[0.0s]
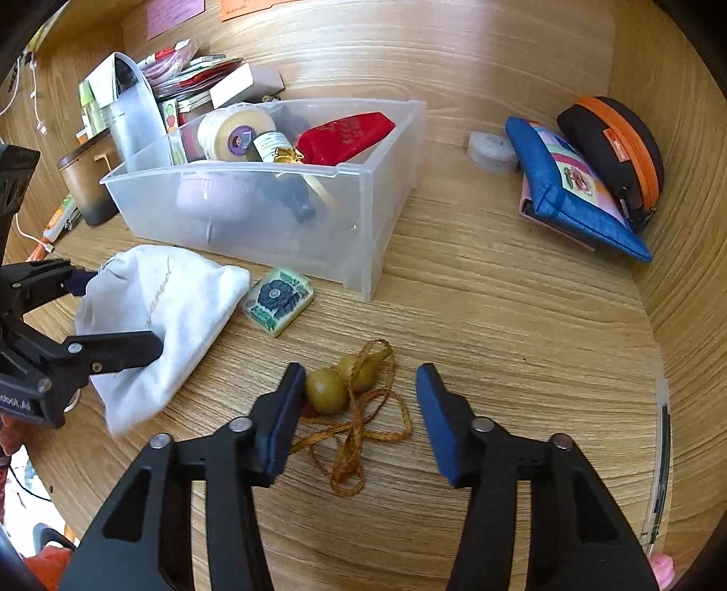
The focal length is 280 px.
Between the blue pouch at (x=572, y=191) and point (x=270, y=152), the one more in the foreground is the blue pouch at (x=572, y=191).
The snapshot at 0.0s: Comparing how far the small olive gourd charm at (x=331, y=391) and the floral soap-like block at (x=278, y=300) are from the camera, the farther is the floral soap-like block.
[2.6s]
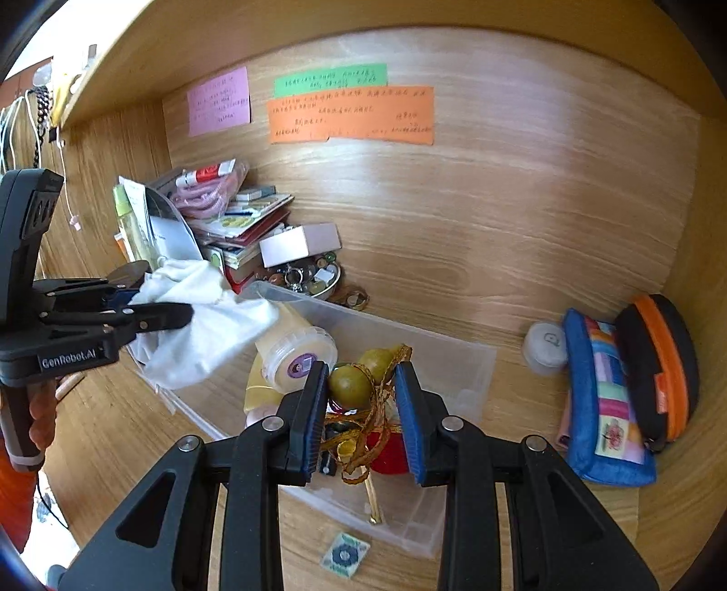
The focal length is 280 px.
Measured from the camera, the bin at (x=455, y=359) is 0.227 meters away.
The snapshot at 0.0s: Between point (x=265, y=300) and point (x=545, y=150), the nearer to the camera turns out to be point (x=265, y=300).
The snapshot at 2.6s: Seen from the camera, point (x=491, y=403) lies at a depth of 0.246 meters.
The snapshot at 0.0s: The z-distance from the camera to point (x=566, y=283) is 0.163 meters.
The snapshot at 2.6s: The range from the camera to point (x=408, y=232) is 0.314 meters.
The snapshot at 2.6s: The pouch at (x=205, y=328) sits 0.163 meters from the camera.
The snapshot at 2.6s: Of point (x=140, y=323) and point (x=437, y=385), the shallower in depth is point (x=140, y=323).
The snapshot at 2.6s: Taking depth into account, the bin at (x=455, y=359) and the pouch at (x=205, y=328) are 0.196 meters apart.
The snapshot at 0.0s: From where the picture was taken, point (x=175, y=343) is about 0.114 meters away.
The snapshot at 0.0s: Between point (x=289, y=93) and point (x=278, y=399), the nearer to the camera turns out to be point (x=278, y=399).
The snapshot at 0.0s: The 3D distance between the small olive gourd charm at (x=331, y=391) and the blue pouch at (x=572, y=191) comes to 0.203 meters.
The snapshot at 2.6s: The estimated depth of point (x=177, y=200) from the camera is 0.305 meters.
